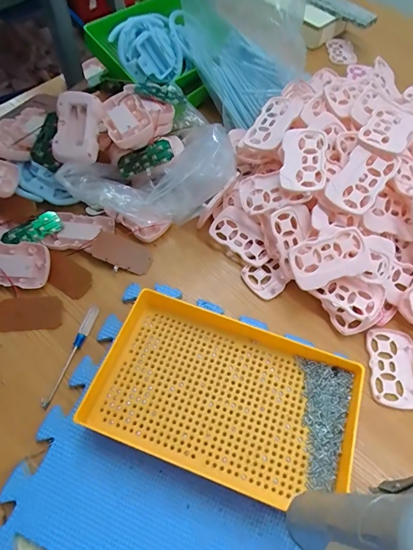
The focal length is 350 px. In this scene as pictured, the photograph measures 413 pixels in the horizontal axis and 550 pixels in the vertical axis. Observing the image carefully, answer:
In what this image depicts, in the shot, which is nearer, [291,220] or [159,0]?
[291,220]

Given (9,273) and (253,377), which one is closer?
(253,377)

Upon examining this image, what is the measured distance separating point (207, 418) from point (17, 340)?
0.233 metres

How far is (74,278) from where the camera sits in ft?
1.410

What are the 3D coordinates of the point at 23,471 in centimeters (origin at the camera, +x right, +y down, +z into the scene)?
(-17.0, 18.2, 32.7)

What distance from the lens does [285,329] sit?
0.434 metres

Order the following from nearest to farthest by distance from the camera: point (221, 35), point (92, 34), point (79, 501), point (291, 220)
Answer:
point (79, 501) → point (291, 220) → point (92, 34) → point (221, 35)

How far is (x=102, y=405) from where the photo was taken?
0.344 meters

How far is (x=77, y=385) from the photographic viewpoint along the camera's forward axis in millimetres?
370

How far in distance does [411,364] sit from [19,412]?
1.410 ft

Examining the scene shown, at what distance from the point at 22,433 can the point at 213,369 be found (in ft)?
0.654

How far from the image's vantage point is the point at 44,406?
0.365m

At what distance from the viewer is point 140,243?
1.515ft

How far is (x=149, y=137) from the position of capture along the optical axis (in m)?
0.450

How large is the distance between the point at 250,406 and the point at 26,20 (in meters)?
1.342

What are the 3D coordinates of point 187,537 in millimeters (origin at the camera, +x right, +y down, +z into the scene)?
(-16, 227, 305)

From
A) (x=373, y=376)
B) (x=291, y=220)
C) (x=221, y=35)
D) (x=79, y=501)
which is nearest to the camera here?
(x=79, y=501)

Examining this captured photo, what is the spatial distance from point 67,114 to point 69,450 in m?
0.377

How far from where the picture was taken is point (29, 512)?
309mm

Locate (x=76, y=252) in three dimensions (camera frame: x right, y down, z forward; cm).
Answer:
(-16.3, -2.8, 44.1)

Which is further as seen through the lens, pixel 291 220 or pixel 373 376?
pixel 291 220

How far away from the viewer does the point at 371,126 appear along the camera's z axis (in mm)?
428

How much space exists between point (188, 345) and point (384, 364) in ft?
0.732
